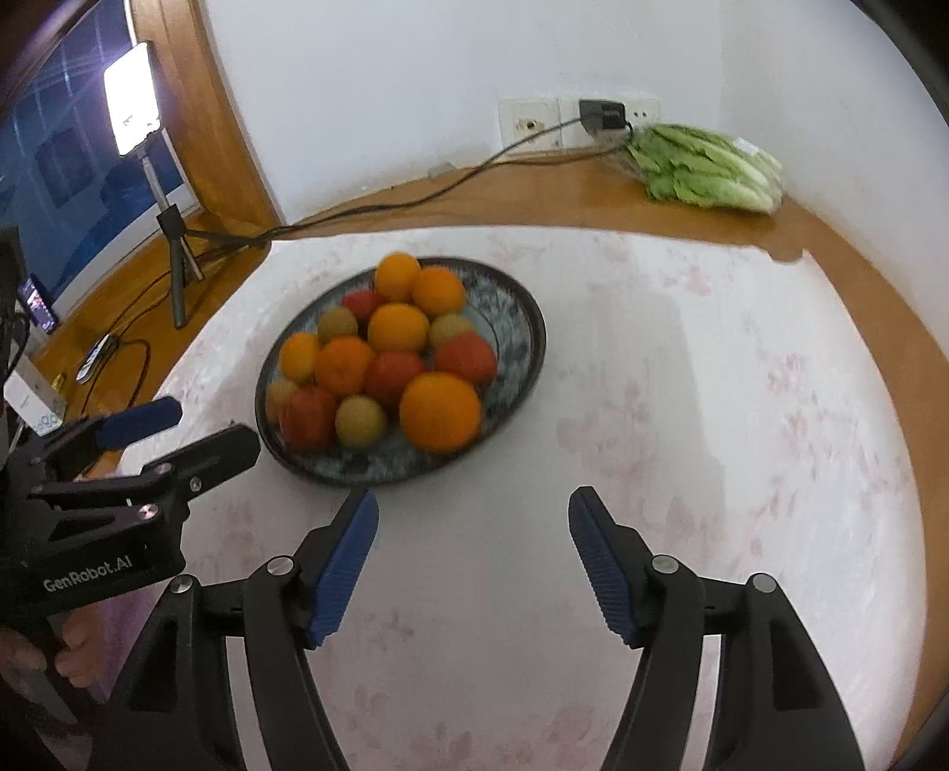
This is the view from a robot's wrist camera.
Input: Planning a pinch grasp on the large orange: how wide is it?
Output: About 0.036 meters
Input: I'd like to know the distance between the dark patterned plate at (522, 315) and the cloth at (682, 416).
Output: About 0.106 meters
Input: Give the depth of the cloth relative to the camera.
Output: About 0.166 meters
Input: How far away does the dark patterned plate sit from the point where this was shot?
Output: About 0.207 meters
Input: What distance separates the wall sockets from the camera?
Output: About 0.424 meters
